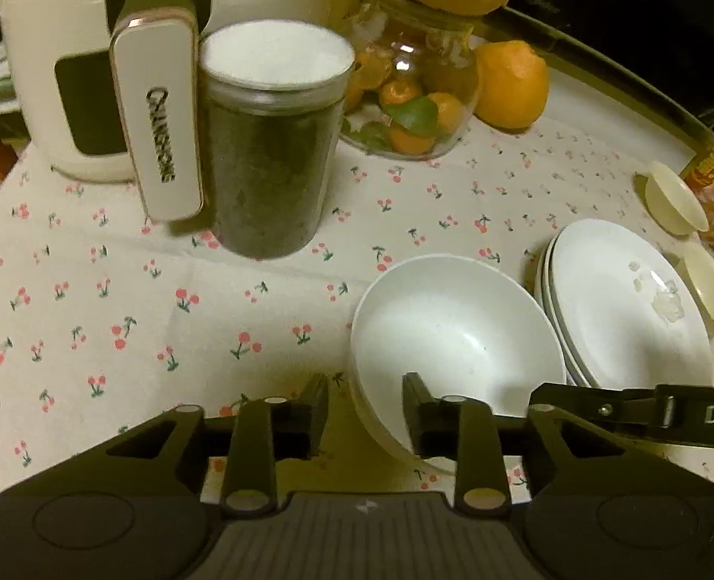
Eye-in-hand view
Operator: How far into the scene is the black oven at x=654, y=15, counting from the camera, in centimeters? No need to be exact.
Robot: Roughly 27 centimeters.
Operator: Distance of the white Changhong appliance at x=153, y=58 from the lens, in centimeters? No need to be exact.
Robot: Roughly 12 centimeters.
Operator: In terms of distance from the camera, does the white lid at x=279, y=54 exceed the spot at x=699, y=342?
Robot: No.
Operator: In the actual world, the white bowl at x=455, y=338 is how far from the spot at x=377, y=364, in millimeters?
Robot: Roughly 50 millimeters.
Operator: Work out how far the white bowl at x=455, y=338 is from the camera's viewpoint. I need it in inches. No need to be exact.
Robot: Roughly 8 inches.
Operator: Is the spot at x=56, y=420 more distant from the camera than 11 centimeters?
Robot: Yes.
